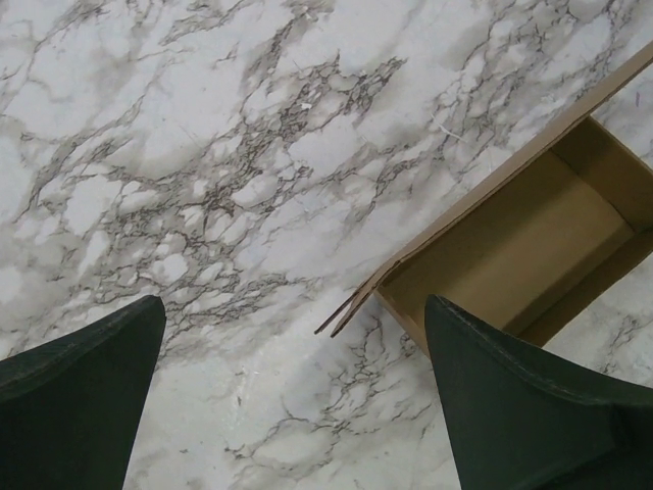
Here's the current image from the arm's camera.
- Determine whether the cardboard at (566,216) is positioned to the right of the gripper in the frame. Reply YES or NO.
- YES
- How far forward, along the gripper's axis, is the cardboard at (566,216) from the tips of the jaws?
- 14.5 cm
